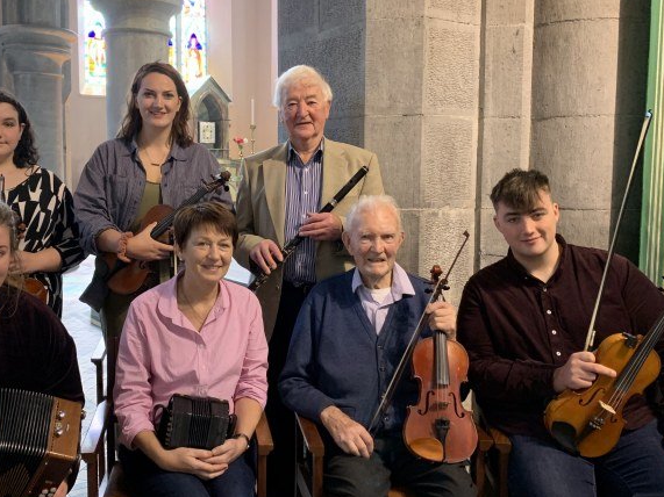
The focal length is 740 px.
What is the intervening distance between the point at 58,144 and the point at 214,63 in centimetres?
668

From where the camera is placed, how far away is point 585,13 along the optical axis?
9.97ft

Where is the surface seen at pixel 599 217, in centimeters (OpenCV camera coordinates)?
(109, -13, 309)

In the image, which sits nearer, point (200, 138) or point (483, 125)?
point (483, 125)

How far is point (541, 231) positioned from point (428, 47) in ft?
3.29

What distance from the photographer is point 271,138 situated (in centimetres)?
1468

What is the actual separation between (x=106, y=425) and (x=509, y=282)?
1.29 meters

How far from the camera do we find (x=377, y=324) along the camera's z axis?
2.30 metres

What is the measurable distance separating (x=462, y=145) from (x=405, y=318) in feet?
3.32

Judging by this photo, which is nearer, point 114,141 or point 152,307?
point 152,307

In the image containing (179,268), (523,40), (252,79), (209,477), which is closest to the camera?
(209,477)

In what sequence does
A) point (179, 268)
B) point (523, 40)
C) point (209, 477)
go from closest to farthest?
point (209, 477) → point (179, 268) → point (523, 40)

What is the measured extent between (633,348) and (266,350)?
104cm

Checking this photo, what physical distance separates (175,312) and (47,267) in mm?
652

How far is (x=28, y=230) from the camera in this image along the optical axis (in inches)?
98.9

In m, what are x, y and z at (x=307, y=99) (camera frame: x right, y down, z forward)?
(-0.08, -0.51, 2.49)

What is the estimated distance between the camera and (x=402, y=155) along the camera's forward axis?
292cm

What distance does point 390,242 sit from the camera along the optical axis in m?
2.24

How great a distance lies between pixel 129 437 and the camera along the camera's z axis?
202 centimetres

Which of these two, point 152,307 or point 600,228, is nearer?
point 152,307

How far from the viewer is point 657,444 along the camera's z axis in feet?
6.92

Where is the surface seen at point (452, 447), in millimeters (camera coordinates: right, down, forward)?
(337, 558, 2092)

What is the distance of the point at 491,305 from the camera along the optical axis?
227 centimetres
